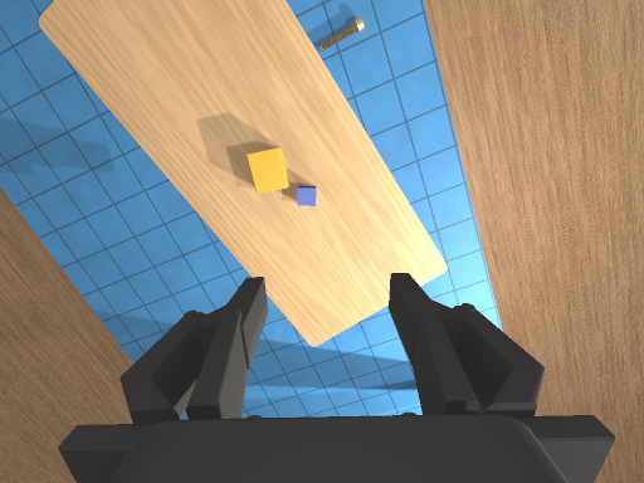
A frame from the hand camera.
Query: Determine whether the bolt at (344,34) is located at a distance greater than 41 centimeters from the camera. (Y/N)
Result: N
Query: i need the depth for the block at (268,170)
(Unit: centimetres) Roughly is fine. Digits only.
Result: 32
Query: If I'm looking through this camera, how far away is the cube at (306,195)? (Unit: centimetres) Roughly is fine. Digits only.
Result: 34
